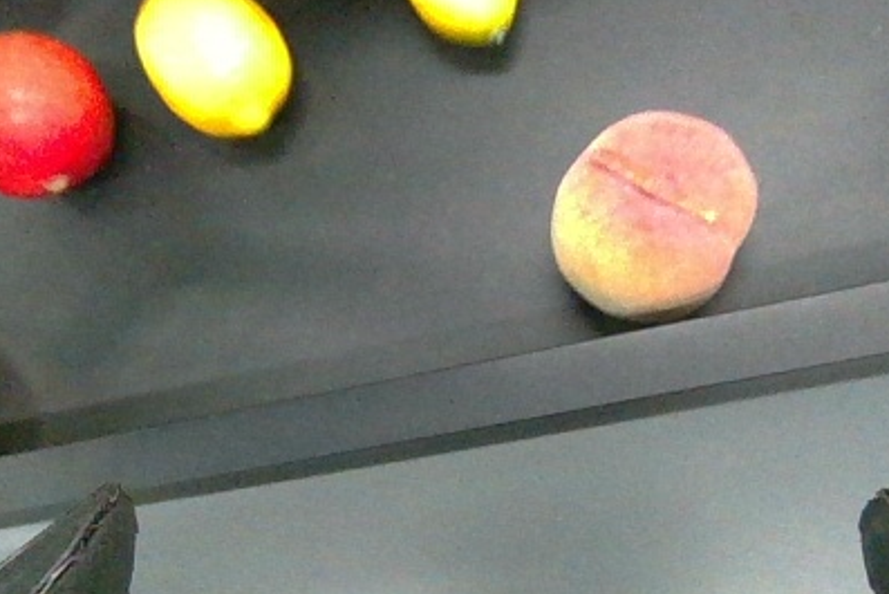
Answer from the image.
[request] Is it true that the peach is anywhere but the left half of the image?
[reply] yes
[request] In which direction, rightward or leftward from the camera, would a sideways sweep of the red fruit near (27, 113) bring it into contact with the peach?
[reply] rightward
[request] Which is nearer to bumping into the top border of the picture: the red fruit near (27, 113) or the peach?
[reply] the red fruit
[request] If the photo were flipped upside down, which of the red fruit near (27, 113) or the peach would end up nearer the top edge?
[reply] the peach
